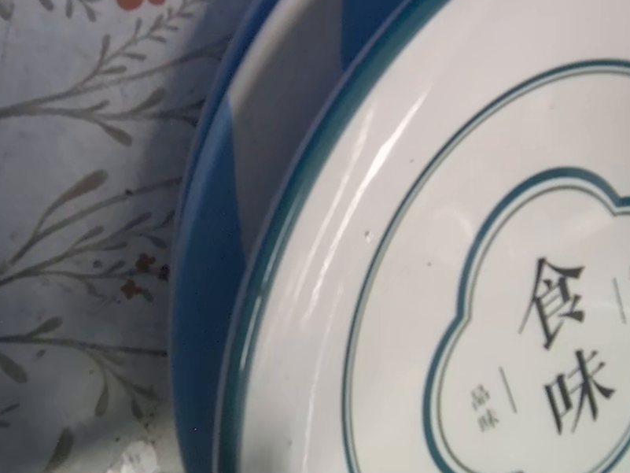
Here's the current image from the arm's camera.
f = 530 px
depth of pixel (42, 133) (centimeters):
9.8
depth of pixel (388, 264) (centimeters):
11.8
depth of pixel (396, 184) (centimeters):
11.2
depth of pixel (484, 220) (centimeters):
12.9
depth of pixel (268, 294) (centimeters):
8.9
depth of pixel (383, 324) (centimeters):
12.1
